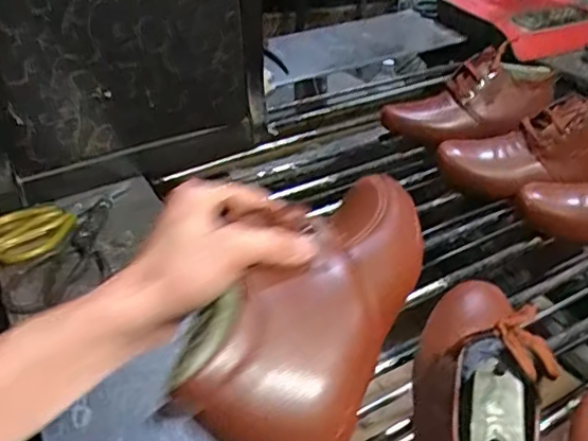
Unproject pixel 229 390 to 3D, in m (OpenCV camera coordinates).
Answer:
(-0.039, 0.102, 0.369)

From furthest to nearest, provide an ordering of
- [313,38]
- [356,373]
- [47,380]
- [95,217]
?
[313,38] > [95,217] > [356,373] > [47,380]

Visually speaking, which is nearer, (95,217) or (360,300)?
(360,300)

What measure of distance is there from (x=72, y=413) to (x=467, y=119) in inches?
28.16

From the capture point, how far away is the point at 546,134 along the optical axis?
82.2 centimetres

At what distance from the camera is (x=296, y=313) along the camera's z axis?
1.348 feet

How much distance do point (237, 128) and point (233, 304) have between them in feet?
1.818

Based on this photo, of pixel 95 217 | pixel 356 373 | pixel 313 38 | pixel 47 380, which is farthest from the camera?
pixel 313 38

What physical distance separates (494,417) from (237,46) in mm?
595

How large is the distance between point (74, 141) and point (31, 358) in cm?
49.1

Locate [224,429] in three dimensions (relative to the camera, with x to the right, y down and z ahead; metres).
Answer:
(-0.043, 0.127, 0.377)

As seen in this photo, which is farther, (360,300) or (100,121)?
(100,121)

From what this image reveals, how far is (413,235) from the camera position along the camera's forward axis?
0.501 metres

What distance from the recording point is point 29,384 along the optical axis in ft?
1.197

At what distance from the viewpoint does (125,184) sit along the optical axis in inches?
33.61

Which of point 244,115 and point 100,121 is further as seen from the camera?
point 244,115

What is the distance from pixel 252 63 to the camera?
0.882 metres

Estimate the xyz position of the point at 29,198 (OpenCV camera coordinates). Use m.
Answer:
(-0.351, -0.029, 0.818)

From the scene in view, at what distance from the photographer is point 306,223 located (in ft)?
1.541

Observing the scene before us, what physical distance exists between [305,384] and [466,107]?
0.695 m

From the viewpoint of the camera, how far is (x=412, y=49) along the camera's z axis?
1386mm

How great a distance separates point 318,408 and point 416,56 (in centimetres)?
115.1

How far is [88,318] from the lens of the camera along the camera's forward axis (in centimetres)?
37.1
